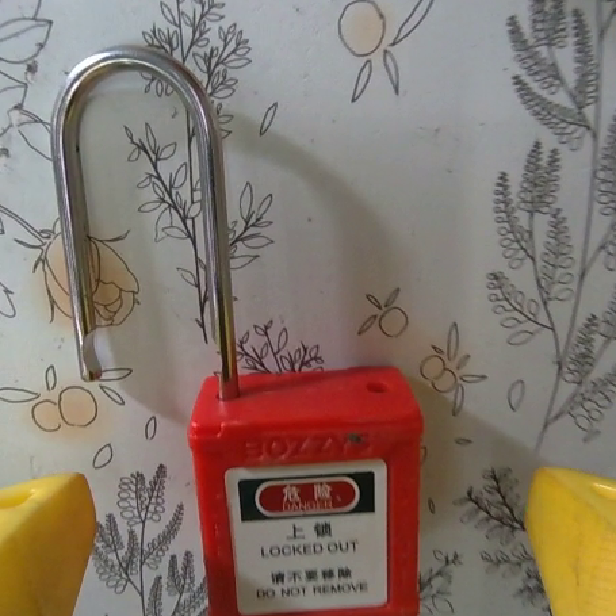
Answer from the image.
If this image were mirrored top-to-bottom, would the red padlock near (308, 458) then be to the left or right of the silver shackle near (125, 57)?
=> Right.
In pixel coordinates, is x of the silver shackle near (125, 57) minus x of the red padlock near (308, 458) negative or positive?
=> Negative.
